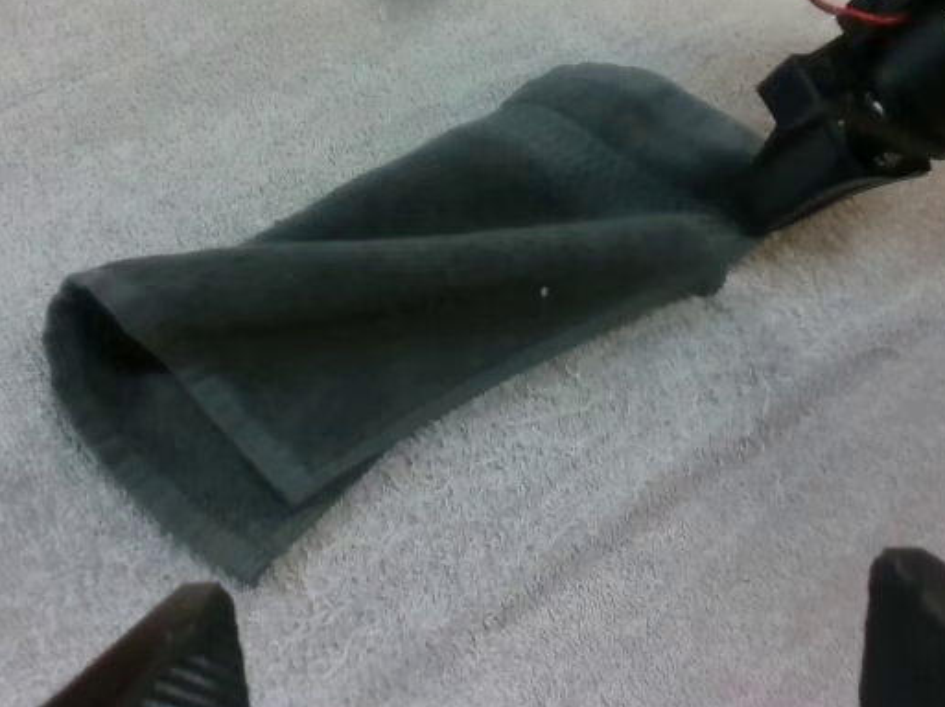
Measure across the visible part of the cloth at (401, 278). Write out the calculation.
Actual size ~ 29.7 cm
Endpoints: (105, 464), (690, 97)
Size in the image = sqrt((690 - 105)**2 + (464 - 97)**2) = 691 px
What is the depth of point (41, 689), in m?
0.357
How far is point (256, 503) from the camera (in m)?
0.399
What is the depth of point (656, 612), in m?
0.411
